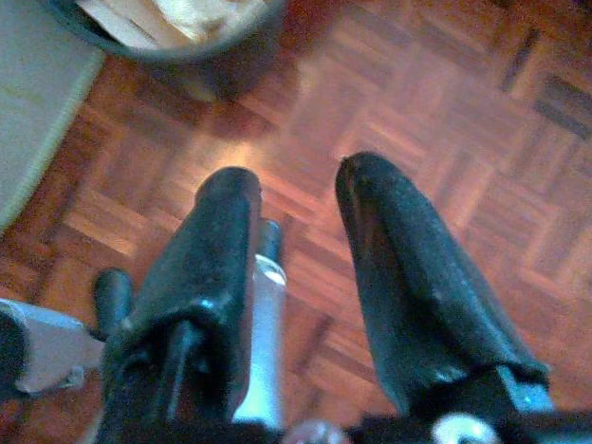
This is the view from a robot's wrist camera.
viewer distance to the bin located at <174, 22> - 51 centimetres
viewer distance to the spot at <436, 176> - 71 centimetres
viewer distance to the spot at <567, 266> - 73 centimetres
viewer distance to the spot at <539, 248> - 72 centimetres
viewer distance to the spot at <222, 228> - 7 centimetres
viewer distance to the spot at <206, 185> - 8 centimetres
